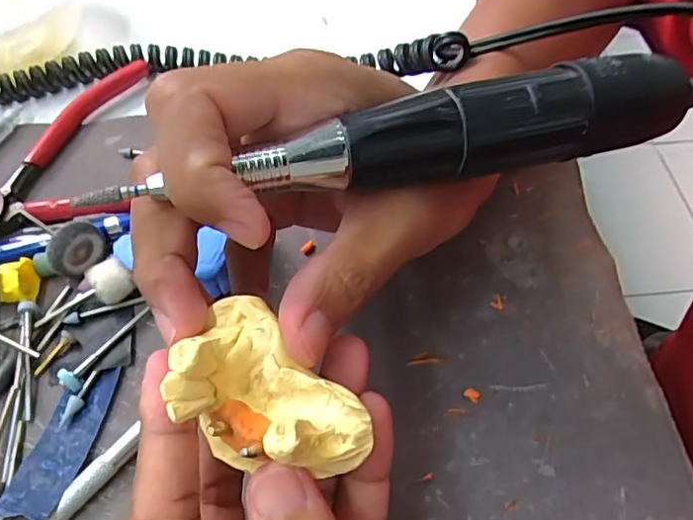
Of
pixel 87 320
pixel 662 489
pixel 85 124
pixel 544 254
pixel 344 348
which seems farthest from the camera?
pixel 85 124

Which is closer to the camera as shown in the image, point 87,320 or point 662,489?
point 662,489

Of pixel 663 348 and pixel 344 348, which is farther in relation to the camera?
pixel 663 348

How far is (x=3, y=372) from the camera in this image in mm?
205

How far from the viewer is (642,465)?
7.85 inches

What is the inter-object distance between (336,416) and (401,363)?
0.272 feet

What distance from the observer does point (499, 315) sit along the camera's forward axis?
0.761 ft

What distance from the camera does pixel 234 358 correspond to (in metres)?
0.15

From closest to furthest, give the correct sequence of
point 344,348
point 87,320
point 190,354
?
point 190,354, point 344,348, point 87,320

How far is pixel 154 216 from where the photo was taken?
0.489ft

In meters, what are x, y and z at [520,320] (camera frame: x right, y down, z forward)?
(0.071, 0.025, 0.231)

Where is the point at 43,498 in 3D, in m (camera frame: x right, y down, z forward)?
(-0.101, 0.079, 0.179)

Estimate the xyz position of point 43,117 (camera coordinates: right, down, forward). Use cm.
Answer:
(-16.3, -7.7, 29.7)

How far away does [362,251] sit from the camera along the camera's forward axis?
0.516ft

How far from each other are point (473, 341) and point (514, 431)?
3.8 centimetres

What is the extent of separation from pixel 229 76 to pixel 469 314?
0.14 meters

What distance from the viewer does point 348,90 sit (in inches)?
6.25

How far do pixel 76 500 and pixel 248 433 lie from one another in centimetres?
8.4

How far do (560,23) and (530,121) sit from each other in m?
0.09

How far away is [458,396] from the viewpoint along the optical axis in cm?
21.2

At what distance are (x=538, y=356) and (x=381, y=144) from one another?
11.9 centimetres

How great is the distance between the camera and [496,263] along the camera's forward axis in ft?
0.81

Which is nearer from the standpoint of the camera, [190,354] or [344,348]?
[190,354]
